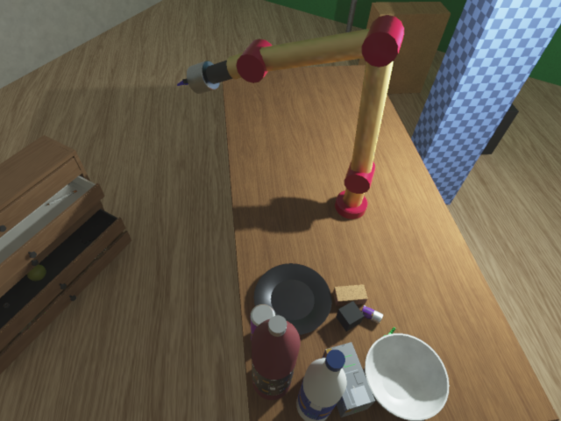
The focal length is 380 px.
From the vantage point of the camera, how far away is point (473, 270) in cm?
108.0

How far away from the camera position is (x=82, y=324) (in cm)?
177.4

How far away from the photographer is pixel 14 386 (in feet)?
5.232

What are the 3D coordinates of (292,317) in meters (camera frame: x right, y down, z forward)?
(0.030, 0.266, 0.963)

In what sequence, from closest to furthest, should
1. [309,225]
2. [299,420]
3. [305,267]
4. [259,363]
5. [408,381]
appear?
[259,363] → [299,420] → [408,381] → [305,267] → [309,225]

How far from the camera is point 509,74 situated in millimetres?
1652

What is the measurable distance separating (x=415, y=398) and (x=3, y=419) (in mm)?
1598

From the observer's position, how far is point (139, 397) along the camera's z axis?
5.222ft

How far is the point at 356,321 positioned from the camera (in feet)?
3.044

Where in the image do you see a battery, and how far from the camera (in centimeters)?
(372, 314), 95.5 centimeters

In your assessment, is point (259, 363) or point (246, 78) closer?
point (259, 363)

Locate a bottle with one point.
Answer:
(322,387)

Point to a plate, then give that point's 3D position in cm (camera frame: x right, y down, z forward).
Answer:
[295,296], at (4.1, 22.2, 99.9)

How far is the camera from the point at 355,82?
1649 mm

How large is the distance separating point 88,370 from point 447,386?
147.5cm

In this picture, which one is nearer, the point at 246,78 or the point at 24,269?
the point at 246,78

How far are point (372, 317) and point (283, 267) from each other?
262mm

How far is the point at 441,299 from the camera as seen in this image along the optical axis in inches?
40.09

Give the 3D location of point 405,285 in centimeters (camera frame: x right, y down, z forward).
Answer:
(33.8, 20.2, 103.9)

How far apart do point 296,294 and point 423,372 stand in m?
0.345
